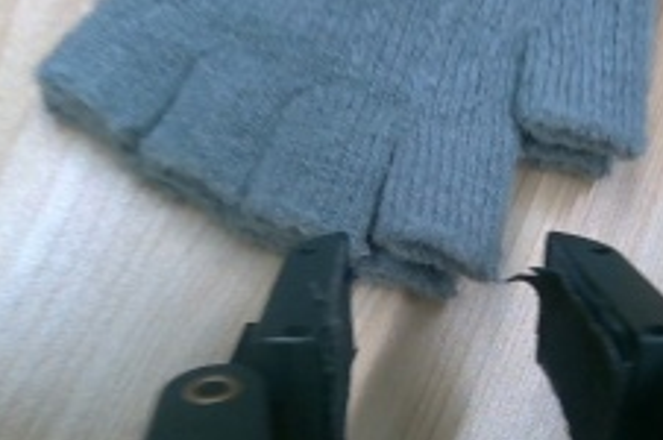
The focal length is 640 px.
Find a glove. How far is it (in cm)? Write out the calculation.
Location: (330, 86)
Opposite edges: (71, 121), (643, 121)
Size in pixels = 643 - 71 = 572 px
Actual size: about 12.2 cm
Depth = focal length * actual size / size in pixels = 640 * 12.2 / 572 = 13.7 cm
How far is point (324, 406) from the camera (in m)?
0.079
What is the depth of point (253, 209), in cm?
12.6
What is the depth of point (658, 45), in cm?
16.0
